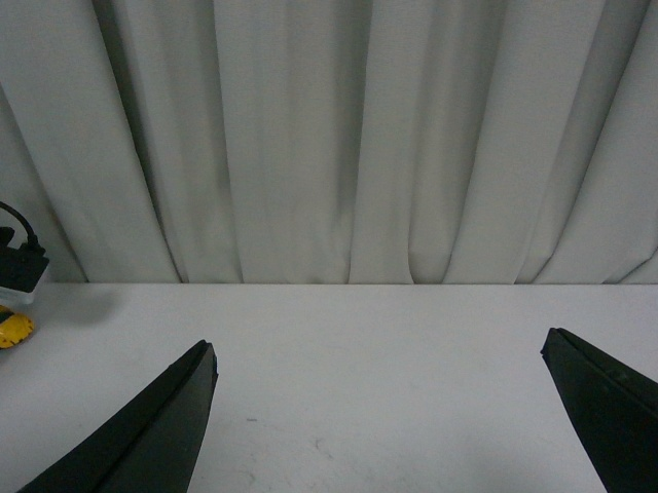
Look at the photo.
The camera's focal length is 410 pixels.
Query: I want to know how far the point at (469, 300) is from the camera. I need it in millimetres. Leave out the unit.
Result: 532
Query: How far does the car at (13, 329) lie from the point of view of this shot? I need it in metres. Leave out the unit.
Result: 0.462
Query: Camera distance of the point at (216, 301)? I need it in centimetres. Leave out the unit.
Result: 53.6
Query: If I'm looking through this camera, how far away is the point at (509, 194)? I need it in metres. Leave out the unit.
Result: 0.460
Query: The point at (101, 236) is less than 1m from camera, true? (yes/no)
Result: yes
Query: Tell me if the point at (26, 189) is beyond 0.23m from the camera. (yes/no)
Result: yes
